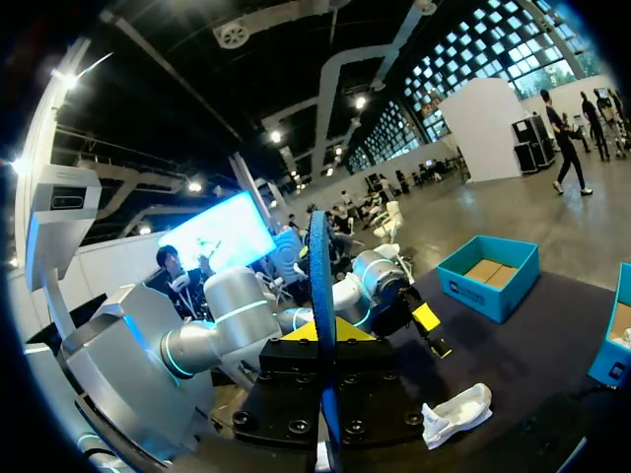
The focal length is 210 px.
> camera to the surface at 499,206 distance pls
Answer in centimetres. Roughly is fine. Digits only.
283
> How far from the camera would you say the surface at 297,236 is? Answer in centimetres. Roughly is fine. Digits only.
338
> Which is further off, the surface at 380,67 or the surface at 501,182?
surface at 380,67
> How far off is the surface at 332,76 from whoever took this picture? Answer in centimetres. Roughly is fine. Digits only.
426
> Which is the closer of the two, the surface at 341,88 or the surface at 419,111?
surface at 341,88
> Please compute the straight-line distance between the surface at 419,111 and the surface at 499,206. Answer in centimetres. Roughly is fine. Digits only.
482
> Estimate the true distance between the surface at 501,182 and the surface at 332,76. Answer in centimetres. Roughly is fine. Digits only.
518
